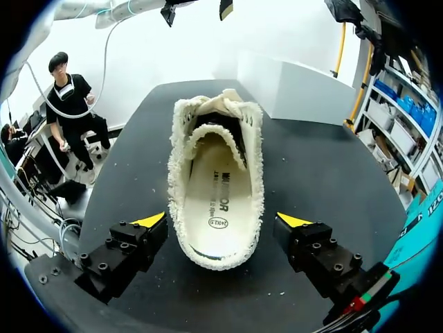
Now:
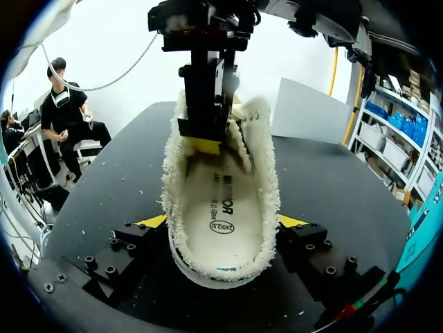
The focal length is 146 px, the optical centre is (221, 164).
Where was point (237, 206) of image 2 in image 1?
[232, 204]
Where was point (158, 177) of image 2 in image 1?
[167, 174]
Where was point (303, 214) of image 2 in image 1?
[295, 206]
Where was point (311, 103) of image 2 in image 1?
[315, 86]
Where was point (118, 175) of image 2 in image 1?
[131, 175]
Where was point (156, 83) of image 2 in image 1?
[157, 62]
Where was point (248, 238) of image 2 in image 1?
[240, 233]
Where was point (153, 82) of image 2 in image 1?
[153, 61]
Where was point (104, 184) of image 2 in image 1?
[119, 186]
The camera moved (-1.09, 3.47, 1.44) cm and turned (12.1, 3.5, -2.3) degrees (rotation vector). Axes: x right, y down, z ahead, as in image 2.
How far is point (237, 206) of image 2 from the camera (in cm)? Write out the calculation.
Same point in image 1: (232, 204)
Lens distortion: small
With the camera's turn undone = (232, 204) rotated by (-12.1, -3.5, 2.3) degrees = (221, 240)
Disparity in y = 240 - 206 = 34 px
Pixels from centre = 240 - 164 = 76 px
Depth = (focal length × move down - pixels from centre × move ahead) / disparity = (146 × 3.47 - 76 × 1.44) / 34 = (506.62 - 109.44) / 34 = 397.18 / 34 = 11.7 cm
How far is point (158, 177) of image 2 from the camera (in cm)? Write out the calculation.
Same point in image 1: (167, 174)
Lens distortion: too large to triangulate
Depth ≈ 16.8 cm
